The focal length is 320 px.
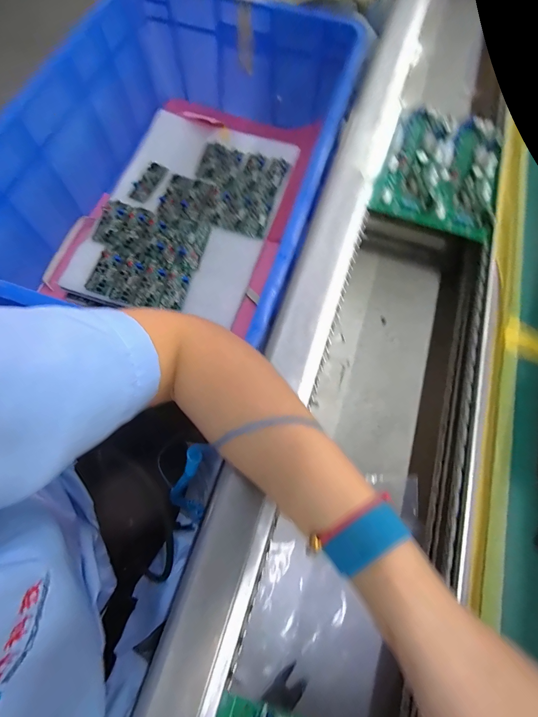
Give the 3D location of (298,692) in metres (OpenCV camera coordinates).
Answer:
(0.026, 0.294, 0.285)

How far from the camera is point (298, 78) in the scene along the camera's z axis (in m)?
0.63

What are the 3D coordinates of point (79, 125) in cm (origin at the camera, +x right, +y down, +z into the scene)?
(-32.7, -40.2, 56.0)

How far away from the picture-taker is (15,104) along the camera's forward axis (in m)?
0.43

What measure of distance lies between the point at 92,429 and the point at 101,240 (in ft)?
1.46

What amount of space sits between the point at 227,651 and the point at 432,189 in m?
0.45

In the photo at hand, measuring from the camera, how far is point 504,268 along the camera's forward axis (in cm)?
32.4

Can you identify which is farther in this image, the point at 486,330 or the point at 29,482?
the point at 486,330

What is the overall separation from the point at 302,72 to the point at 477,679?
82.9cm

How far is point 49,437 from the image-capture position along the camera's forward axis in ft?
0.52

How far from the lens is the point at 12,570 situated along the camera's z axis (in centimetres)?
13.6

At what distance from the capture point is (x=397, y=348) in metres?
0.41

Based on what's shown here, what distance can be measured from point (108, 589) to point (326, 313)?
323 mm

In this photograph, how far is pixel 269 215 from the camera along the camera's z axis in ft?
1.81

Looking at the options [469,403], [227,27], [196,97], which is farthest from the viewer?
[196,97]

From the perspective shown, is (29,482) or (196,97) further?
(196,97)

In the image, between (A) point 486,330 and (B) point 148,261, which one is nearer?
(A) point 486,330

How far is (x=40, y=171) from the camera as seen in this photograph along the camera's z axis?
0.50 meters

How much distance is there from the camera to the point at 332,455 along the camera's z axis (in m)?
0.18

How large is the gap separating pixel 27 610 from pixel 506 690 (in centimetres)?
20.5

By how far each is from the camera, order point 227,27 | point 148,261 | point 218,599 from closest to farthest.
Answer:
1. point 218,599
2. point 148,261
3. point 227,27

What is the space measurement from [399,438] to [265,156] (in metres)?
0.54

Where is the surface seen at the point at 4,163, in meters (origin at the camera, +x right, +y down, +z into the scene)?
(-0.355, -0.262, 0.435)
